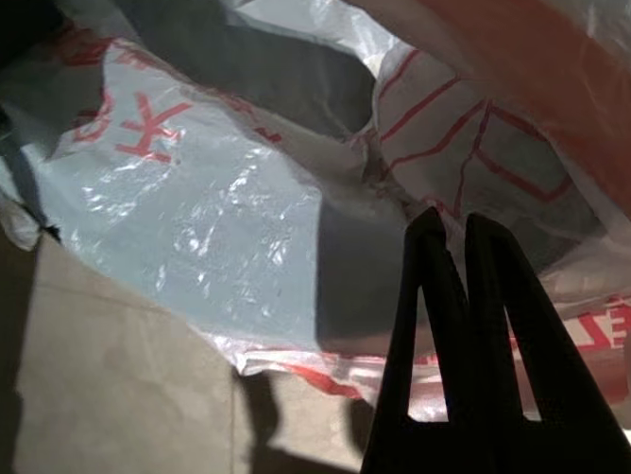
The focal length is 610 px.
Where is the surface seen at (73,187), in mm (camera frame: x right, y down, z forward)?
(-71, -14, 195)

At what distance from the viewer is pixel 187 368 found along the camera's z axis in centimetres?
57.5

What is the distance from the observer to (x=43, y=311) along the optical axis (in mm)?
615

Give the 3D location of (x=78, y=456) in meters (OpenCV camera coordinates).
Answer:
(-0.235, 0.222, 0.650)

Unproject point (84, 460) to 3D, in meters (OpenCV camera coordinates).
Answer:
(-0.229, 0.226, 0.649)

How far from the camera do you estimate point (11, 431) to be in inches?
26.71

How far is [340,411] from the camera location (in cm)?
53.1

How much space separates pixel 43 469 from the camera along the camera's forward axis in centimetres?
67.4

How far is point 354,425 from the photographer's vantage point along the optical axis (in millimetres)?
532

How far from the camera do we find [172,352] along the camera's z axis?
0.57 meters

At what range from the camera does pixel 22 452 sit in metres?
0.68

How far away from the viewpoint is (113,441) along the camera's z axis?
24.81 inches
